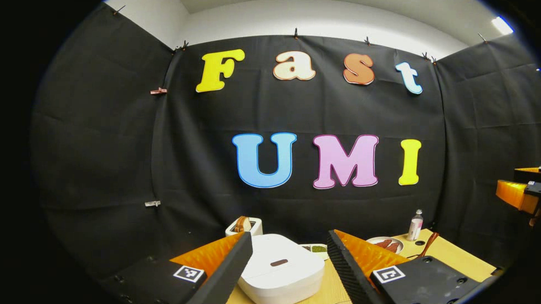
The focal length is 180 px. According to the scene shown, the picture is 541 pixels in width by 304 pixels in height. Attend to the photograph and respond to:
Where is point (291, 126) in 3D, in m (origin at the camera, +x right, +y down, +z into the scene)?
(0.108, -0.148, 0.891)

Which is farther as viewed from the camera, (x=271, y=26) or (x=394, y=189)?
(x=271, y=26)

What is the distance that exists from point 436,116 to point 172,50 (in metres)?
1.870

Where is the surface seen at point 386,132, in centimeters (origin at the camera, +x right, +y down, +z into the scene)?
(60.0, -11.6, 77.9)

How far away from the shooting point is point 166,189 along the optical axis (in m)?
0.891

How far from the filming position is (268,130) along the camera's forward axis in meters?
0.901

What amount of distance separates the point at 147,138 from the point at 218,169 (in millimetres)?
486

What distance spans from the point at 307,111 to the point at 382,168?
1.716 feet

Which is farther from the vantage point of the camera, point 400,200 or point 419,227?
point 400,200

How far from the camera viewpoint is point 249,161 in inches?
35.53

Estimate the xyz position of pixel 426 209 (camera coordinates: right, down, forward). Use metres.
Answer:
(0.947, 0.413, 0.716)

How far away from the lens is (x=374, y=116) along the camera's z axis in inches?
31.45

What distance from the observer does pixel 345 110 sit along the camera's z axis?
2.751ft

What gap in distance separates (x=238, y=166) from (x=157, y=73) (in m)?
0.876

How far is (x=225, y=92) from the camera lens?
0.925 meters

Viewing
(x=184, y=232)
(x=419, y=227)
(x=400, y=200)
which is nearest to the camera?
(x=419, y=227)

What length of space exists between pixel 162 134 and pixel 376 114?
3.986 feet

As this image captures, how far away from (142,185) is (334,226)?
3.518ft

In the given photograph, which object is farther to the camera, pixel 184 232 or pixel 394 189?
pixel 184 232

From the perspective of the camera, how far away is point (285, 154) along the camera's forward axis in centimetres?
88.5

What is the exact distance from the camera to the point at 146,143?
0.842m

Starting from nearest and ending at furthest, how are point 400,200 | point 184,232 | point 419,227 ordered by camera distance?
1. point 419,227
2. point 400,200
3. point 184,232

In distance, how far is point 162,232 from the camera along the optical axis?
0.833 meters
